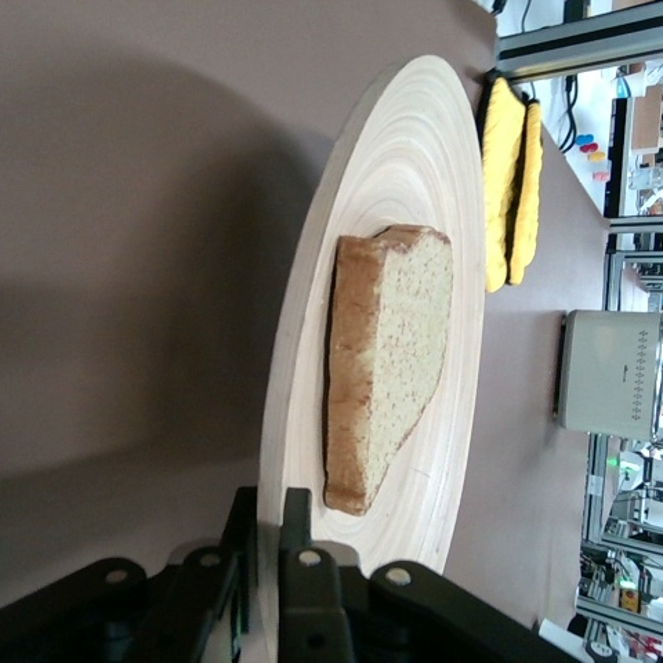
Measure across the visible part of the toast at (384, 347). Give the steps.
True span ≈ 12.1 cm
Edges: (366, 511), (399, 224)
Span in pixels = √((399 - 366)² + (511 - 224)²) = 289 px
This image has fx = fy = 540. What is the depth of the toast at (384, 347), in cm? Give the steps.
Distance from the camera = focal length · true span / span in pixels = 540 · 12.1 / 289 = 22.6 cm
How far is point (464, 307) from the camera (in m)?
0.348
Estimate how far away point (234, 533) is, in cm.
13.4
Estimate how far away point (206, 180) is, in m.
0.257
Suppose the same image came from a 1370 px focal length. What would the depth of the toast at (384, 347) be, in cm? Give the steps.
Distance from the camera = focal length · true span / span in pixels = 1370 · 12.1 / 289 = 57.4 cm
